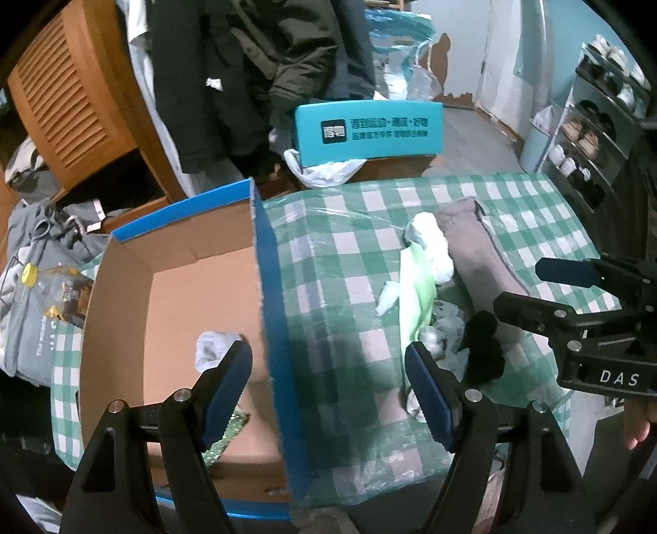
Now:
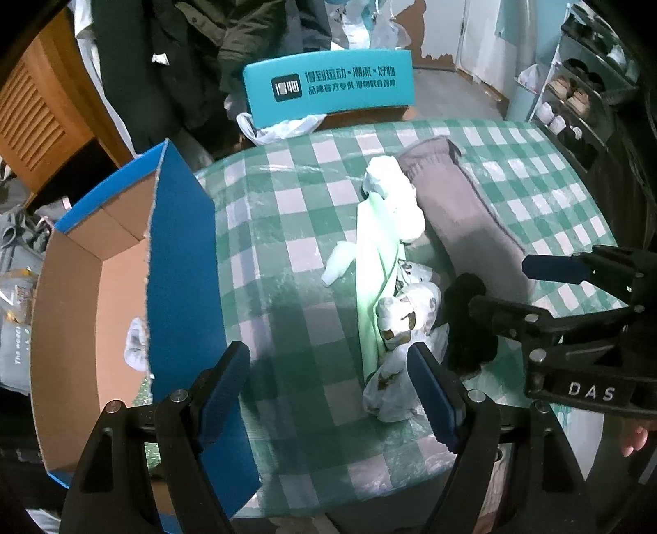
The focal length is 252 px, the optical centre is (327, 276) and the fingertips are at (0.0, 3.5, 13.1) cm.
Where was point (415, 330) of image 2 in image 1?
[446, 351]
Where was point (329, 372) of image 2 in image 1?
[379, 383]
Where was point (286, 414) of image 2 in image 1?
[343, 416]
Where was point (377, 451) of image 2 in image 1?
[413, 445]
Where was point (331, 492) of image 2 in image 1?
[375, 480]
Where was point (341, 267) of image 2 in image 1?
[389, 302]
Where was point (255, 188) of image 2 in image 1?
[315, 228]
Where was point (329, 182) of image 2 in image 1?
[377, 229]
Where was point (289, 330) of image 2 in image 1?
[348, 349]
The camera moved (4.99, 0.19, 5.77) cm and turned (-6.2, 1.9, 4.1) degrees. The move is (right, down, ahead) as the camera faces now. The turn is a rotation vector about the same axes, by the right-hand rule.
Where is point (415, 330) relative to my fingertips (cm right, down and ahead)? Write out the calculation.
In image 1: (446, 351)
Lens distortion: too large to triangulate
Depth by eye ≈ 16.9 cm
Right of the camera ≈ 6.3 cm
Down from the camera ≈ 3.8 cm
Offset = (right, down, depth) - fingertips = (6.3, 3.8, 16.9) - (0.0, 3.5, 13.1) = (6.3, 0.3, 3.8) cm
Would closing now pinch that exact spot? no
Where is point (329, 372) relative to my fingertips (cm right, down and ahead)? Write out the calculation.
In image 1: (379, 383)
Lens distortion: too large to triangulate
Depth by eye ≈ 19.3 cm
Right of the camera ≈ 0.2 cm
Down from the camera ≈ 7.7 cm
Offset = (right, down, depth) - fingertips = (0.2, 7.7, 19.3) - (0.0, 3.5, 13.1) = (0.2, 4.2, 6.2) cm
Would closing now pinch that exact spot? no
